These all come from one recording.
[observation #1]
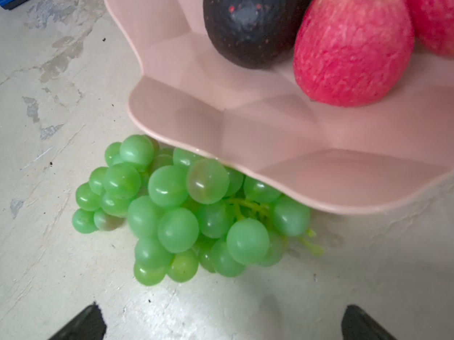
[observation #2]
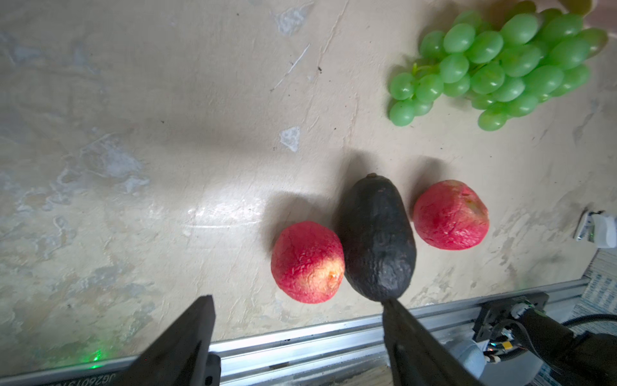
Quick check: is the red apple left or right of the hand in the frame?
right
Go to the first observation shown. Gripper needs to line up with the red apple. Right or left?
right
